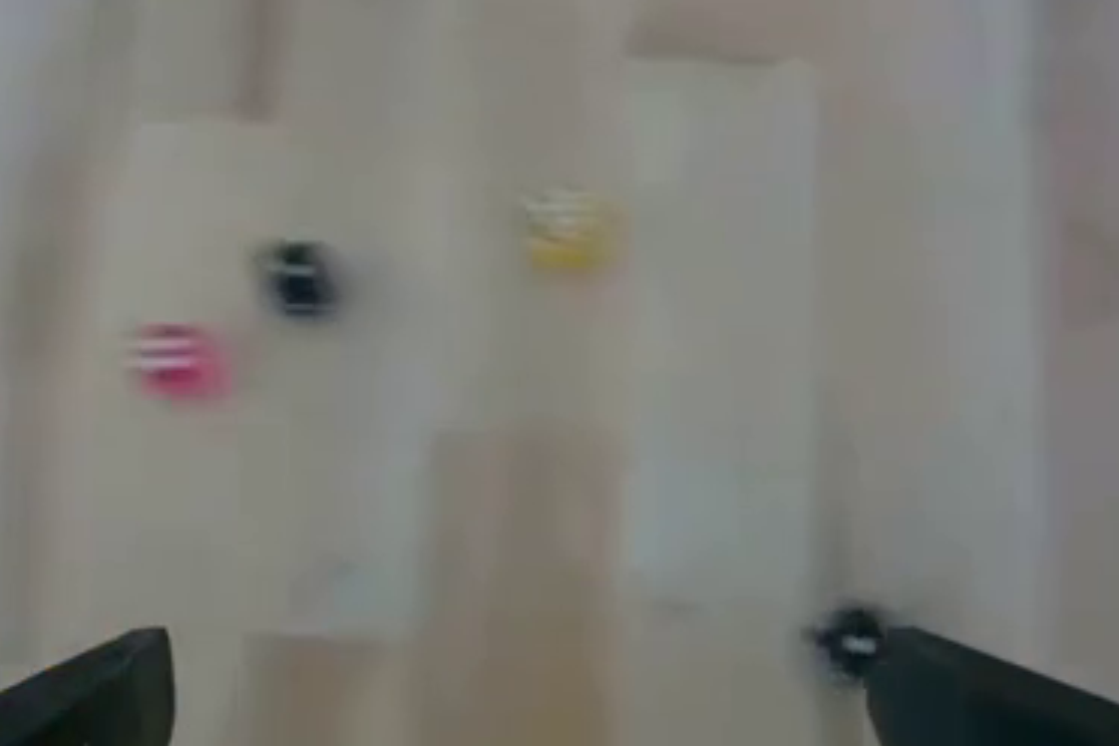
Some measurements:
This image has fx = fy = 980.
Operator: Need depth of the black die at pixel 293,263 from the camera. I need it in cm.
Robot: 22.8 centimetres.
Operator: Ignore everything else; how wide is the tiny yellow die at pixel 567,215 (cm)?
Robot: 2.0 centimetres.
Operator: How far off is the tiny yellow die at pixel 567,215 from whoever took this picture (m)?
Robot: 0.230 metres.
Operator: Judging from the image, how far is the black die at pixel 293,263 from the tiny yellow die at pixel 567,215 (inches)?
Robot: 2.6 inches.
